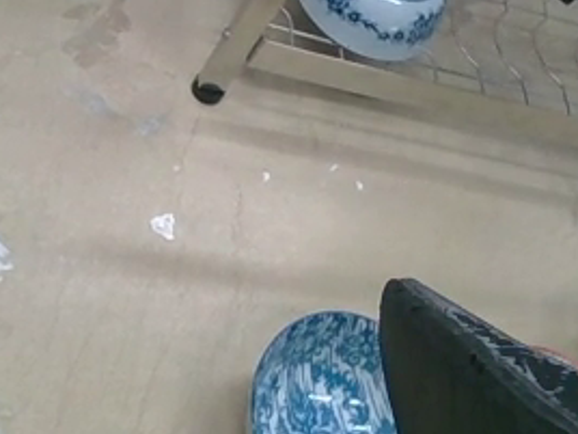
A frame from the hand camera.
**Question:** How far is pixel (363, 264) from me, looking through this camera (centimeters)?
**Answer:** around 57.9 centimeters

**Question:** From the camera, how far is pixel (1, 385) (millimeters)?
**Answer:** around 446 millimeters

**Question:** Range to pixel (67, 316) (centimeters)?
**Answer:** around 47.6 centimeters

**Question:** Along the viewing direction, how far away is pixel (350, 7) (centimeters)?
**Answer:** around 56.5 centimeters

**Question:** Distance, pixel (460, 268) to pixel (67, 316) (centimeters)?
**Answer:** around 28.2 centimeters

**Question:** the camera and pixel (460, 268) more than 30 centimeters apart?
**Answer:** yes

